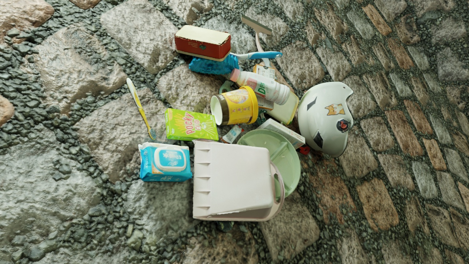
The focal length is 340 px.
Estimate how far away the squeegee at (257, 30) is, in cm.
132.0
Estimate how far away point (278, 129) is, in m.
1.113
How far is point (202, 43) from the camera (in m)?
1.016
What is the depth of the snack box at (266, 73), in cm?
114.3
